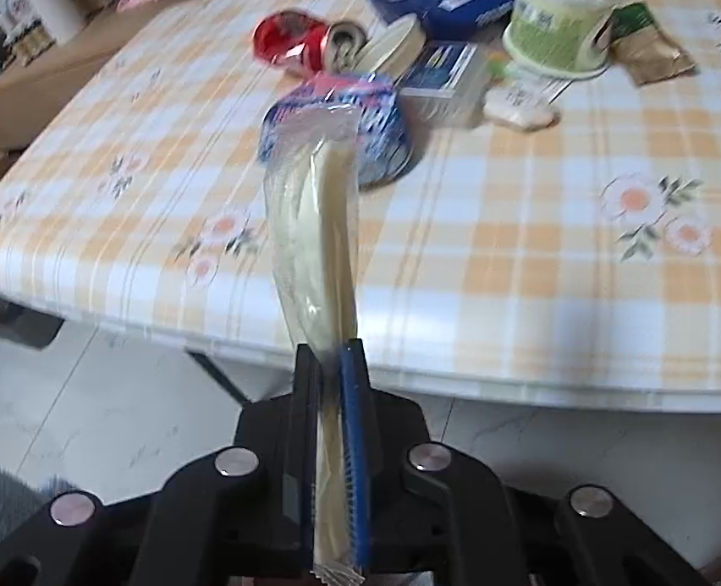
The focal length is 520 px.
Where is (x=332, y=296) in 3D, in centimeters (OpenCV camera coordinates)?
(-0.6, 0.1, 12.0)

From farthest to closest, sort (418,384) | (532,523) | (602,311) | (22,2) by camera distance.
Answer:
(22,2) → (418,384) → (602,311) → (532,523)

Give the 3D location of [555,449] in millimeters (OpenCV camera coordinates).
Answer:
(270, 221, 668)

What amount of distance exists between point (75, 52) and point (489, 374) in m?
1.202

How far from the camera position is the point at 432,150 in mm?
338

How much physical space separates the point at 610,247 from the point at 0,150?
1.904 meters

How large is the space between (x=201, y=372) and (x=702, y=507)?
0.851 m

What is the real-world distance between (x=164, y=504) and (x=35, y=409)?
1.189 meters

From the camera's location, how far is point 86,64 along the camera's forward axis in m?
0.980

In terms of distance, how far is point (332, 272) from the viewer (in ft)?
0.394

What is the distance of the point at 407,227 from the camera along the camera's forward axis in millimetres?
306

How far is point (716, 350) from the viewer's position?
8.13 inches

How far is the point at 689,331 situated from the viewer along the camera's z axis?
8.46 inches

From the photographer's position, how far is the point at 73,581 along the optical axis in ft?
0.165

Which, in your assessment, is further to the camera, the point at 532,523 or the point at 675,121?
the point at 675,121

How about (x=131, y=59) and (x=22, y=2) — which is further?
(x=22, y=2)

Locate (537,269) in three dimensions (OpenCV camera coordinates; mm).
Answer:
(92, -11, 261)

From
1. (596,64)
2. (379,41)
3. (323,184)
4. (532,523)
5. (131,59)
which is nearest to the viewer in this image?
(532,523)

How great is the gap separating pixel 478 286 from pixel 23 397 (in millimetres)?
1168

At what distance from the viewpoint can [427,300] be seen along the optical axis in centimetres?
27.3

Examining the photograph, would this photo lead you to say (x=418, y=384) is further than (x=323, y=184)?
Yes

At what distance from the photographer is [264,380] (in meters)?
0.874

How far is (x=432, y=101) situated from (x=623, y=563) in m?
0.314
